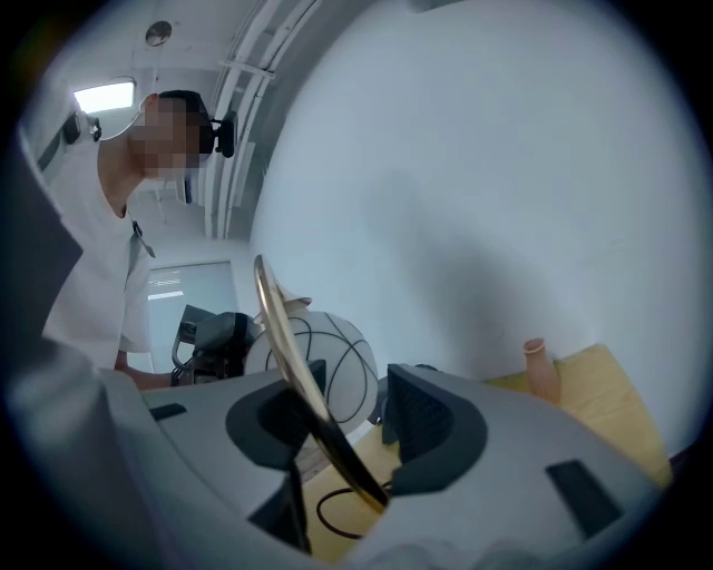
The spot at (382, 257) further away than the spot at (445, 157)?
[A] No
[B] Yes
[B]
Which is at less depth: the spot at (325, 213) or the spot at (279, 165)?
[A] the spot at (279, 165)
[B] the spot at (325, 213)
[B]
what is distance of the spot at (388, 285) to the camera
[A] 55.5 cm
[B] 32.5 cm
[A]
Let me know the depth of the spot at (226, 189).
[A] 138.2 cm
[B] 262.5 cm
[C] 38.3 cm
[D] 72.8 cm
[A]
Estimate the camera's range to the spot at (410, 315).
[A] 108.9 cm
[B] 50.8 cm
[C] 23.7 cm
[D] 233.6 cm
[B]
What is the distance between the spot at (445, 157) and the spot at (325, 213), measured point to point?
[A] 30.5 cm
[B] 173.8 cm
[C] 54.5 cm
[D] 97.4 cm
[C]
